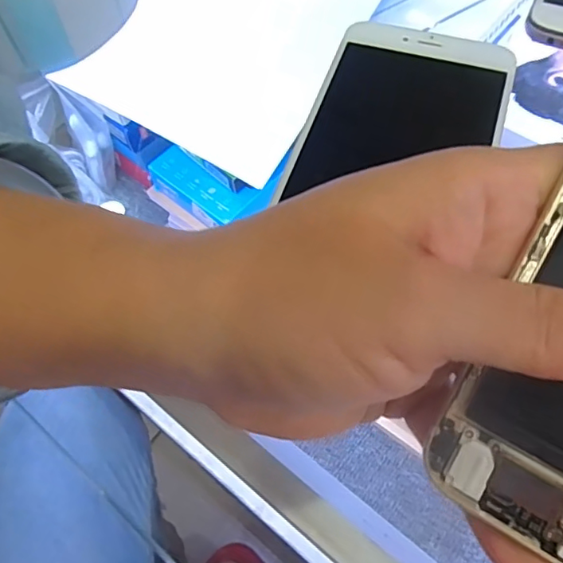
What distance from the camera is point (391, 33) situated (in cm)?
23.4

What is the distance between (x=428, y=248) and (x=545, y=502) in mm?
61

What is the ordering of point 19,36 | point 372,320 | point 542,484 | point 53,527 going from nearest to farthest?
point 372,320 < point 542,484 < point 19,36 < point 53,527

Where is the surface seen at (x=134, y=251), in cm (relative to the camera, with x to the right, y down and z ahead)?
(-3.3, -0.7, 12.3)

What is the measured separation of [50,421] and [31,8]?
1.219 ft

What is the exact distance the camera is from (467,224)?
114 mm

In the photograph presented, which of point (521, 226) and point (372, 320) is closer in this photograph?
point (372, 320)

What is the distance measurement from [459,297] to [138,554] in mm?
483

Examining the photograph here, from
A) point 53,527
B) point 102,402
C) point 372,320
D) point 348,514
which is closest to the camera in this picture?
point 372,320

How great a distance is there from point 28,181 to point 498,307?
0.137m

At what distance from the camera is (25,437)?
480 mm

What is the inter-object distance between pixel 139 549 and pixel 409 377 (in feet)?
1.546

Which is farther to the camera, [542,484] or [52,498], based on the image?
[52,498]

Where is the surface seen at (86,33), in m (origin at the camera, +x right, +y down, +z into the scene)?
(-0.088, -0.113, 0.240)

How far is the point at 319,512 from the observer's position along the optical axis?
16.2cm

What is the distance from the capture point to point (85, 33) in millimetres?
240

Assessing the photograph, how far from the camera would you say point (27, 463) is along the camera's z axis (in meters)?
0.475

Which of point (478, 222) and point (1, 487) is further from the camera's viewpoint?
point (1, 487)

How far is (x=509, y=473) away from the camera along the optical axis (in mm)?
120

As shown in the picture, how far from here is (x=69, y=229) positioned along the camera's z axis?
129 mm

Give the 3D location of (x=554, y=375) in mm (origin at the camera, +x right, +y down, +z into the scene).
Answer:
(55, 19, 108)

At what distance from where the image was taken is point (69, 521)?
0.459m
